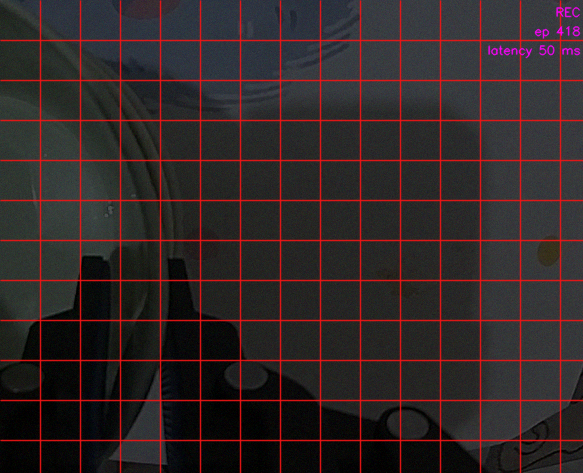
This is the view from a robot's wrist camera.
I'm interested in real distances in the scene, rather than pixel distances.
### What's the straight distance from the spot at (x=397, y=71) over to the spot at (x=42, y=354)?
16.5 cm

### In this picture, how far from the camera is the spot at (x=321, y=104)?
19.7 cm

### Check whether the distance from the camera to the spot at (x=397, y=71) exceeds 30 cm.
no

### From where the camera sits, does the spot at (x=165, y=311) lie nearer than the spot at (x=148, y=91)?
yes

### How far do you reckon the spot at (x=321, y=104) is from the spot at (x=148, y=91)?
6.6 cm

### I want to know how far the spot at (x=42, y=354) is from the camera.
8.3 cm

